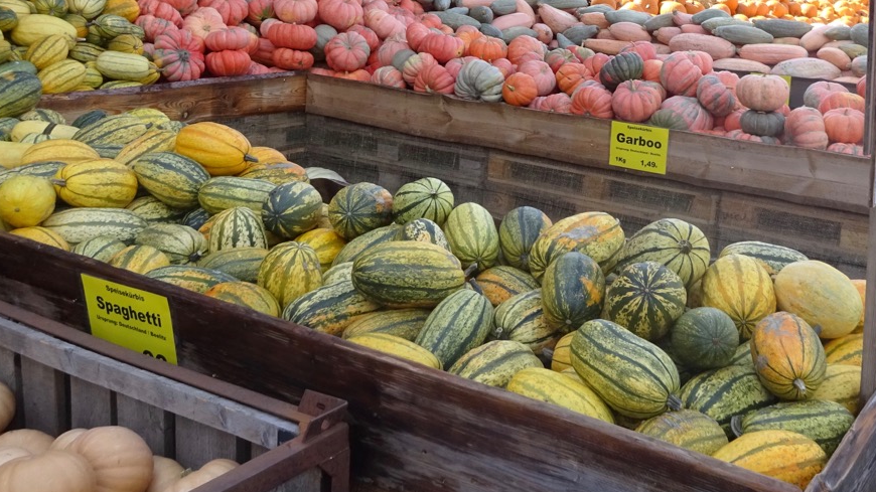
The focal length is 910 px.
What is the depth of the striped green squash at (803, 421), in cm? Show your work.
Edge pixels: (732, 416), (840, 442)
Physical size ≈ 22.0 cm
Size in the image = √((840 − 732)² + (442 − 416)²) = 111 px
Distance from the camera = focal length × physical size / size in the image = 910 × 22.0 / 111 = 180.4 cm
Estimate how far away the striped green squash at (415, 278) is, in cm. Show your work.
Edge pixels: (351, 274), (465, 276)
Physical size ≈ 27.8 cm
Size in the image = √((465 − 351)² + (276 − 274)²) = 114 px
Distance from the camera = focal length × physical size / size in the image = 910 × 27.8 / 114 = 221.9 cm
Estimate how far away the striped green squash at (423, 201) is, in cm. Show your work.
Edge pixels: (393, 201), (454, 201)
Physical size ≈ 18.6 cm
Size in the image = 454 − 393 = 61 px
Distance from the camera = focal length × physical size / size in the image = 910 × 18.6 / 61 = 277.5 cm
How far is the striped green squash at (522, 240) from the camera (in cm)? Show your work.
Edge pixels: (536, 208), (507, 263)
Physical size ≈ 18.1 cm
Size in the image = √((536 − 507)² + (263 − 208)²) = 62 px
Distance from the camera = focal length × physical size / size in the image = 910 × 18.1 / 62 = 265.7 cm
